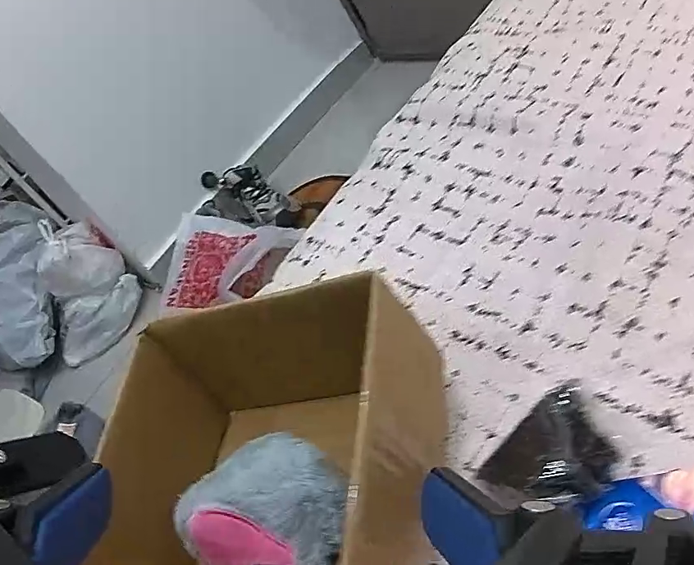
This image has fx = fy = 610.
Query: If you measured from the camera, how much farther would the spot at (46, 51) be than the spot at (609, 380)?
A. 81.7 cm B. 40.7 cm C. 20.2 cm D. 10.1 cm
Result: A
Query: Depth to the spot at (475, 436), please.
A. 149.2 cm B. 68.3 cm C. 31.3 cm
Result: C
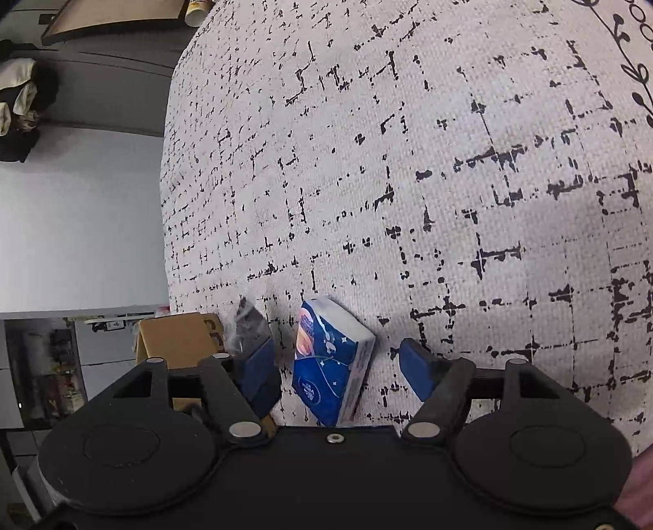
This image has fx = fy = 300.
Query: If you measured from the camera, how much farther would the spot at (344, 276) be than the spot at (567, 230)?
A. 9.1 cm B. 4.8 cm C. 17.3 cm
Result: A
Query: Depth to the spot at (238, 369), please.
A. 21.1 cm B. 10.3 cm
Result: B
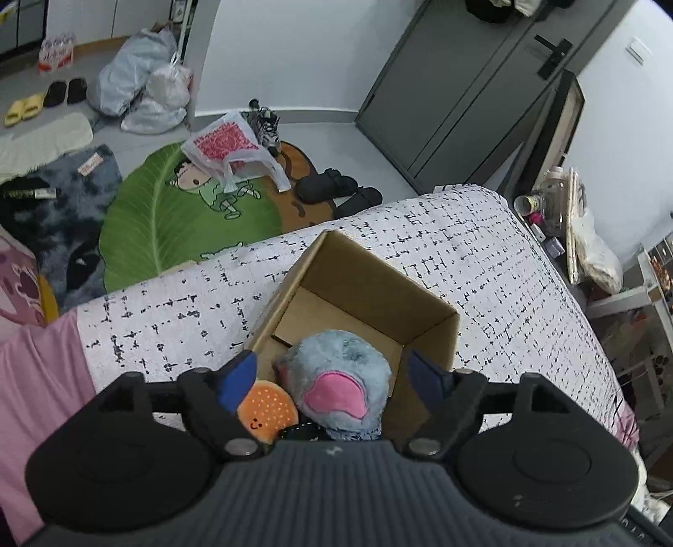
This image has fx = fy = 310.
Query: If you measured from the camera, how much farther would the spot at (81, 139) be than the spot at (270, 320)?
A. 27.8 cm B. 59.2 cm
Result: B
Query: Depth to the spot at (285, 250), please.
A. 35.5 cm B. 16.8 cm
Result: A
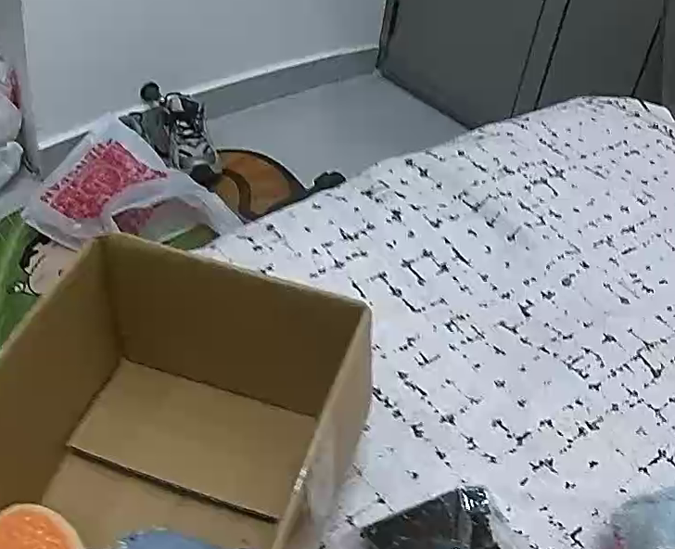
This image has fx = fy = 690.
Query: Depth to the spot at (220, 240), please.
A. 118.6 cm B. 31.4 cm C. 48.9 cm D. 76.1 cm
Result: C
